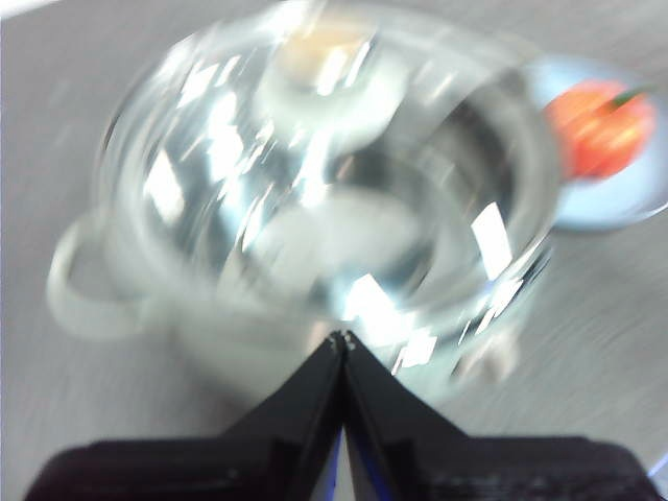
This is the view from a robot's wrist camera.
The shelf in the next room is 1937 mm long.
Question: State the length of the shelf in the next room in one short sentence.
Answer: The shelf in the next room is 1937 mm long.

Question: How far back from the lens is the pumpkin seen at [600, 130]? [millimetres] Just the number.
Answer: 358

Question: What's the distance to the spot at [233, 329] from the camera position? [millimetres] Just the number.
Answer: 195

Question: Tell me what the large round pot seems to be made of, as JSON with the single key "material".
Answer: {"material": "metal"}

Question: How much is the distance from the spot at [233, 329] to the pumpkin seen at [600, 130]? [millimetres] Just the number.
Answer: 314

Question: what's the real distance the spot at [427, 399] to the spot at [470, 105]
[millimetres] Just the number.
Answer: 191

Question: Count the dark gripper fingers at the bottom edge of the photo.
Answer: Two fingers

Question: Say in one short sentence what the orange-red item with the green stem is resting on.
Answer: It is resting on a light blue plate.

